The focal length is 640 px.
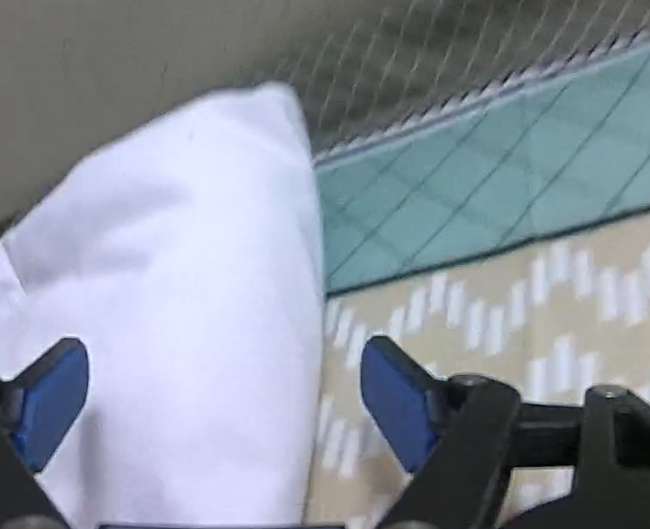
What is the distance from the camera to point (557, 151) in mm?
190

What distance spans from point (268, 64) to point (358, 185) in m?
0.114

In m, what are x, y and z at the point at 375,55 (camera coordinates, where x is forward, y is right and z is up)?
(0.264, 0.023, 0.089)

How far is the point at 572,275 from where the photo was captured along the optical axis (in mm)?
164

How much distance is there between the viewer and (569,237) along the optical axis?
0.561 ft

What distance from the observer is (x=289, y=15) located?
1.037 ft

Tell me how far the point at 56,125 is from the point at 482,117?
1.086ft

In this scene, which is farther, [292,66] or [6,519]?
[292,66]

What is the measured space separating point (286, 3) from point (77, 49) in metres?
0.151

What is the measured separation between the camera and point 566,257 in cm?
16.9

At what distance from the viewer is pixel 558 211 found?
0.178 metres

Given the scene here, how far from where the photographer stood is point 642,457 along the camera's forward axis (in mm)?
78

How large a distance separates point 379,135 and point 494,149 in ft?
0.194

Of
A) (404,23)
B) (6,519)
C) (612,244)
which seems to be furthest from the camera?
(404,23)

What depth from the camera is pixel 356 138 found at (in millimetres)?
264

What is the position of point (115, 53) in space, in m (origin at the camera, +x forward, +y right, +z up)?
(0.367, -0.128, 0.131)

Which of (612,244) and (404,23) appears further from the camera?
(404,23)

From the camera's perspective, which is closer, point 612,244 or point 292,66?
point 612,244

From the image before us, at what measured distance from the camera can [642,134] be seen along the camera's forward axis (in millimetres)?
172

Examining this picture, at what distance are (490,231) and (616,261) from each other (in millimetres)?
44

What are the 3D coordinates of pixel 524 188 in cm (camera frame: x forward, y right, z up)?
(19.1, 6.2, 2.2)

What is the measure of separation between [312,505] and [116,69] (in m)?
0.313

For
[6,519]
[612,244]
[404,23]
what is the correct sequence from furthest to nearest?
[404,23] → [612,244] → [6,519]
